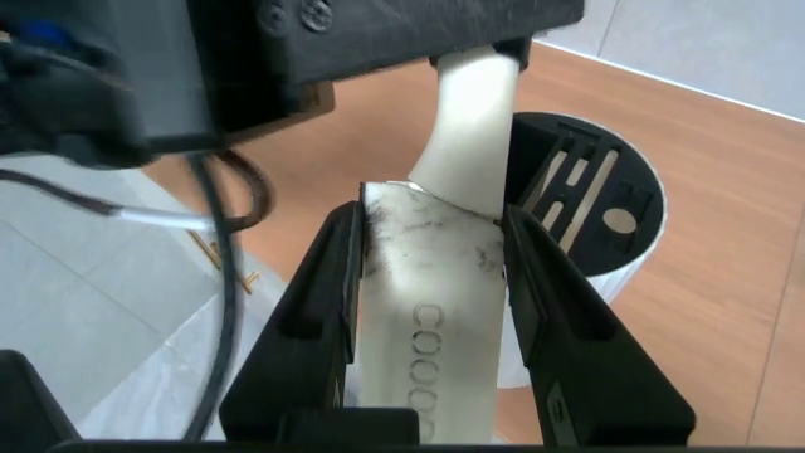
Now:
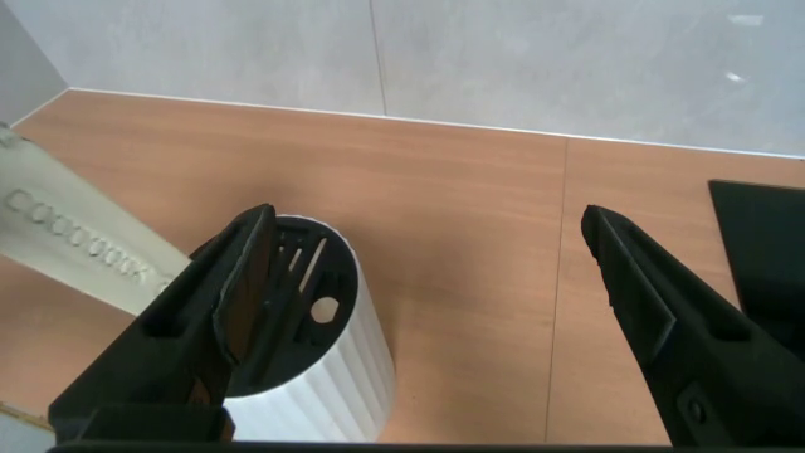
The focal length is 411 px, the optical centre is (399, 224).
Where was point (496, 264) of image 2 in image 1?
[709, 244]
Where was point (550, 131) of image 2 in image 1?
[803, 118]
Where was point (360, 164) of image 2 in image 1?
[561, 101]
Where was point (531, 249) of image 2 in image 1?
[756, 241]
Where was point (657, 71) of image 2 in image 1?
out of view
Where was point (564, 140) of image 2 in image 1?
out of view
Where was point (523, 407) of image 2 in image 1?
[725, 397]
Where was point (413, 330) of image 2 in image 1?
hidden
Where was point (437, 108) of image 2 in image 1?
[665, 62]
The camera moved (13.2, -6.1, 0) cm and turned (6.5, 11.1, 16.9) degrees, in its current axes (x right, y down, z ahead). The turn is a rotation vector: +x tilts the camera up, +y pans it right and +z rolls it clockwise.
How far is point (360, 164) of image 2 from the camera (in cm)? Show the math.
Same point in image 1: (561, 101)
Lens distortion: small
Without the rotation = (561, 101) rotated by (-6.5, -11.1, -16.9) degrees = (440, 127)
Disparity in x = 440 − 360 = 80 px
Pixels from centre = 440 − 399 = 41 px
Depth = (focal length × move right − pixels from centre × move ahead) ÷ disparity = (411 × 13.2 − 41 × 0) ÷ 80 = (5425.2 − 0) ÷ 80 = 5425.2 ÷ 80 = 67.8 cm
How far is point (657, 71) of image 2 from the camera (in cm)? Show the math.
Same point in image 1: out of view, so can't triangulate
Depth by eye ≈ 54.0 cm
